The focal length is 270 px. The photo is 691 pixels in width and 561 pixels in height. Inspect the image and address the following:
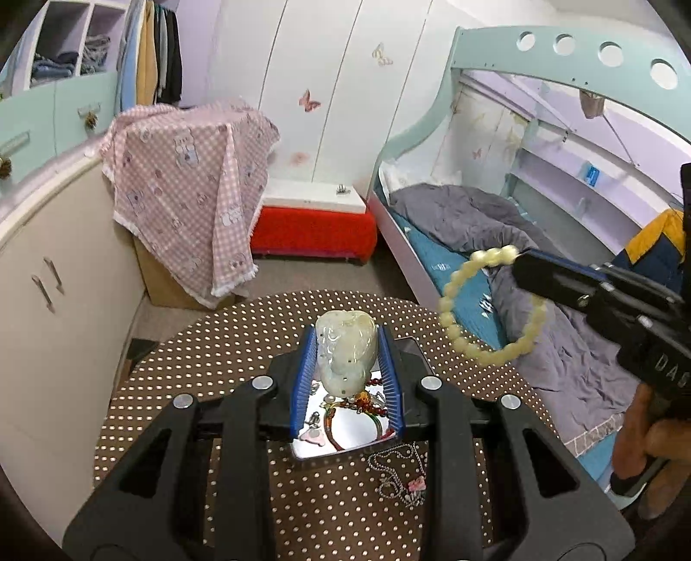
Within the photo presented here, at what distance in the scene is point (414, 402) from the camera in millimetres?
73

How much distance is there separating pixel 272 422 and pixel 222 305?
3.834 ft

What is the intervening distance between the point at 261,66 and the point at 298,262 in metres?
1.155

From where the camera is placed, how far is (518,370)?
0.596m

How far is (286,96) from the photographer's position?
1.226 meters

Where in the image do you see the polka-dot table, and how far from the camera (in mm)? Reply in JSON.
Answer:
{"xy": [207, 345], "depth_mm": 266}

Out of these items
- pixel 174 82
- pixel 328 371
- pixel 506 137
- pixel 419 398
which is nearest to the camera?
pixel 419 398

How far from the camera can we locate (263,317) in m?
0.322

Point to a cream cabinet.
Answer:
(55, 276)

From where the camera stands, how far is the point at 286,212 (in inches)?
51.40

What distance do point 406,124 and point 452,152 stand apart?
403 mm

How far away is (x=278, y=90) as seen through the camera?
3.904 feet

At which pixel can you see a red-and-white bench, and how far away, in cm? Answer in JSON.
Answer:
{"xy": [312, 224], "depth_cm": 137.9}

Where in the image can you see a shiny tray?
(321,452)

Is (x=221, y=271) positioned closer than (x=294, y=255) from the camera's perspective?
Yes

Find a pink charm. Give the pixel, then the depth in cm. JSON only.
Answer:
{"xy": [416, 484], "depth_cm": 18.7}

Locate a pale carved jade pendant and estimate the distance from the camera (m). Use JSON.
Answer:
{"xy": [343, 352], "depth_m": 0.116}

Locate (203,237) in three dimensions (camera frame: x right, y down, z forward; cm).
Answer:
(-50.1, -10.6, 83.7)

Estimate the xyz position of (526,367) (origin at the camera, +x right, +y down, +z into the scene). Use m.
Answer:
(0.496, 0.277, 0.577)

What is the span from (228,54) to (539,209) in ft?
7.403

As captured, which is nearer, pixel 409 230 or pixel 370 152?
pixel 409 230

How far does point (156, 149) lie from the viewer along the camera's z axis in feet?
2.092

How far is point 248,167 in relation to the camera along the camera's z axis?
1.054 m
